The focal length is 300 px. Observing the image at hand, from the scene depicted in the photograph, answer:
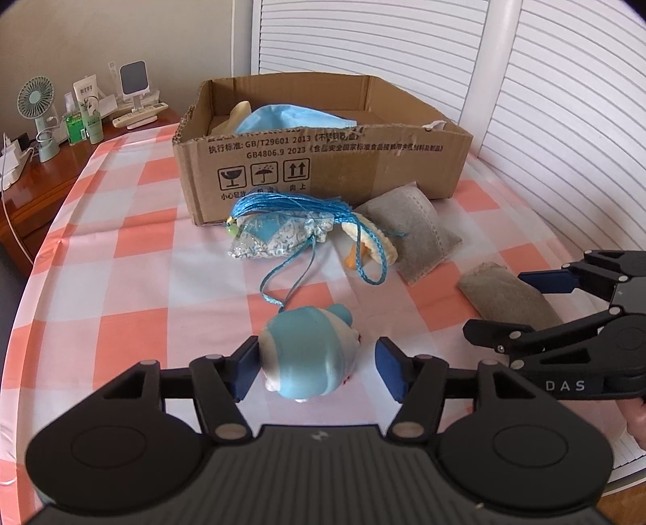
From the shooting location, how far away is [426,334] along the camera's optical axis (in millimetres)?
183

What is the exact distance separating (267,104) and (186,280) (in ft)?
1.013

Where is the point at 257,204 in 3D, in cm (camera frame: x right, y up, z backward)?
(-4.2, 4.5, -19.9)

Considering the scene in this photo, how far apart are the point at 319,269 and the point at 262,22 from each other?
90.5 centimetres

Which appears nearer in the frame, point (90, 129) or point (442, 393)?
point (442, 393)

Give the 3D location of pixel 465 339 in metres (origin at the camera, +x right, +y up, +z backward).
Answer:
(0.098, -0.046, -0.181)

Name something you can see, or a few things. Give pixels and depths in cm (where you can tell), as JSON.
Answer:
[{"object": "blue mask", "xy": [291, 119], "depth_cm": 26.0}, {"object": "blue-corded pouch", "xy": [279, 238], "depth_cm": 20.2}, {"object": "cardboard box", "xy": [323, 162], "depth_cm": 21.7}, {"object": "small fan", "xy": [38, 101]}]

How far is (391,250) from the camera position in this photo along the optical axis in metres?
0.202

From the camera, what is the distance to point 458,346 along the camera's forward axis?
0.583ft

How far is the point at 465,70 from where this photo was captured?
0.383m

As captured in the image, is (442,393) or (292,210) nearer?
(442,393)

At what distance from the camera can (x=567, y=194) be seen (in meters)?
0.322

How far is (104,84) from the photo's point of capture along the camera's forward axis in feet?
1.850

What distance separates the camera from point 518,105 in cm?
32.1

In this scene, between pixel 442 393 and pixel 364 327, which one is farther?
pixel 364 327

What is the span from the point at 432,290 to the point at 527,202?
328 mm

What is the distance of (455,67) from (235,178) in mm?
450

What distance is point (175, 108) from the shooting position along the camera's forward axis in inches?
30.77
